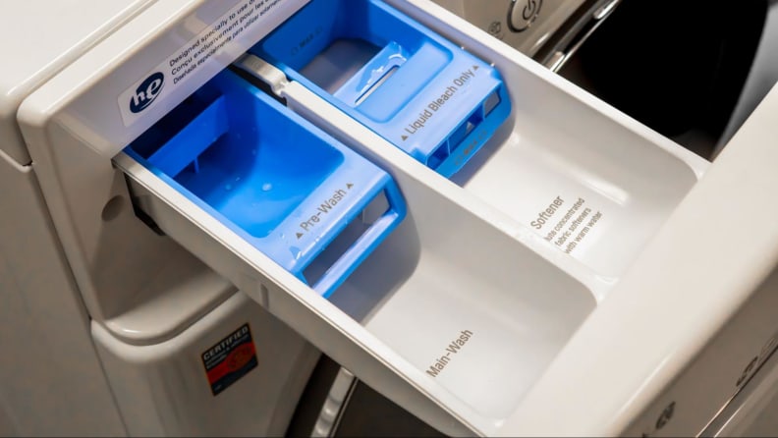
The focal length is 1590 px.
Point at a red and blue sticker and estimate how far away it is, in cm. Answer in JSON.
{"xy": [230, 358], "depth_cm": 82.2}
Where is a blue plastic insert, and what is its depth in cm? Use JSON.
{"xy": [270, 177], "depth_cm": 71.9}
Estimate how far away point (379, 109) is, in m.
0.704
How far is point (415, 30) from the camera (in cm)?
72.5
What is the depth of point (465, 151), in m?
0.715
